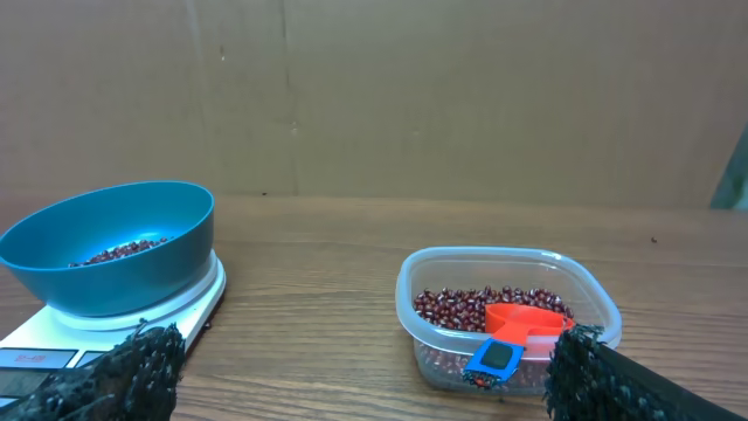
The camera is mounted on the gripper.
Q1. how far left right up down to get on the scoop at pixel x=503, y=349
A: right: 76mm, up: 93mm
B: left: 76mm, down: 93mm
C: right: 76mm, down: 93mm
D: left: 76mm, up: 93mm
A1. C: right: 76mm, down: 93mm

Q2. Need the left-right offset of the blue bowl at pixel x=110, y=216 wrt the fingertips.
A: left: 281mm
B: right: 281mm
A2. A: left: 281mm

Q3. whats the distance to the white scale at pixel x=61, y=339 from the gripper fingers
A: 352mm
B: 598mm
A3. A: 352mm

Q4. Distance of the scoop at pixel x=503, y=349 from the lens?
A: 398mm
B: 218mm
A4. B: 218mm

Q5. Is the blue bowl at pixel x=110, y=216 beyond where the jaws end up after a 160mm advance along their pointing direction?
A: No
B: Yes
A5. B: Yes

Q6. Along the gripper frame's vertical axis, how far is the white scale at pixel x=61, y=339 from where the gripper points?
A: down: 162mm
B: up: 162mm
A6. A: down: 162mm

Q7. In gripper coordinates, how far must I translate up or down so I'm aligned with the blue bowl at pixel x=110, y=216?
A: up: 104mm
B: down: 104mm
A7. B: down: 104mm

